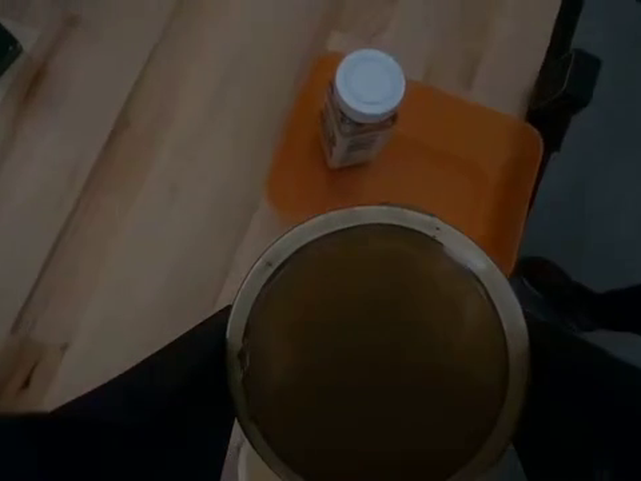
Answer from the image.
(1) Need depth of point column 95, row 38 from the camera.
Solution: Roughly 37.3 centimeters
(2) How far back from the lens is point column 460, row 267?
Solution: Roughly 8.4 centimeters
(3) How far into the scene is point column 68, row 238, counting from the camera?
Solution: Roughly 34.5 centimeters
(4) Camera distance of point column 281, row 365?
Solution: Roughly 8.3 centimeters
(5) Which one's further back, point column 546, row 202 or point column 160, row 271?
Solution: Point column 546, row 202
(6) Depth of point column 550, row 27 from the viewer?
Solution: Roughly 41.8 centimeters
